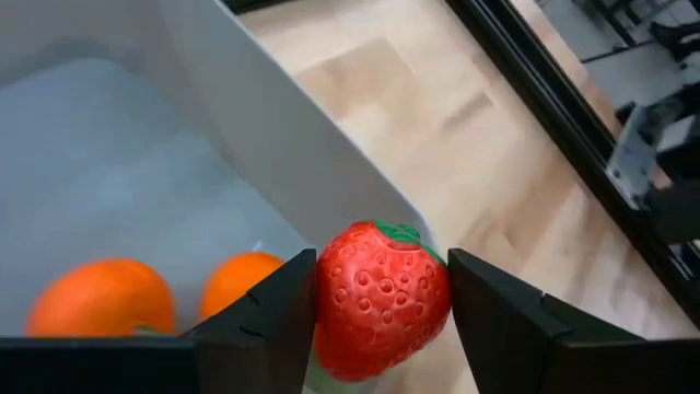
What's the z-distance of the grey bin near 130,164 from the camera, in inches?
6.8 inches

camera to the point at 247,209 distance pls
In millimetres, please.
191 millimetres

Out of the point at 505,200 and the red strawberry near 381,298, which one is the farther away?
The point at 505,200

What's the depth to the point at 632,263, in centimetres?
35.5 centimetres

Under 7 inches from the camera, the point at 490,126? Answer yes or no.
No

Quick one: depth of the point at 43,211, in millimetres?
151 millimetres

